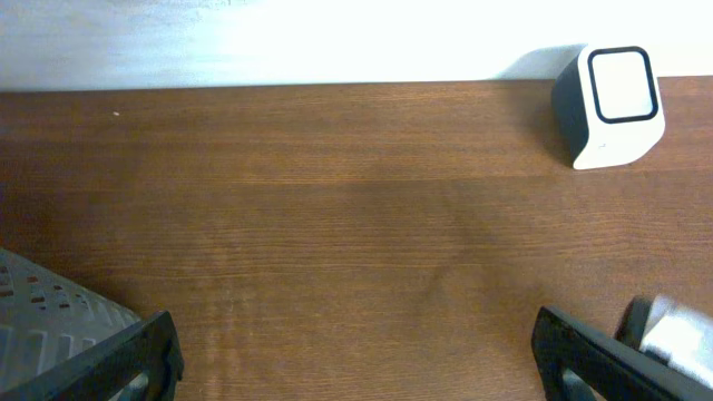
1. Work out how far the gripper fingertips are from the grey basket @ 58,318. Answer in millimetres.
About 221 millimetres
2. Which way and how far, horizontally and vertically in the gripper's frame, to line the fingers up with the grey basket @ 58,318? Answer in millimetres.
181 millimetres left / 87 millimetres down
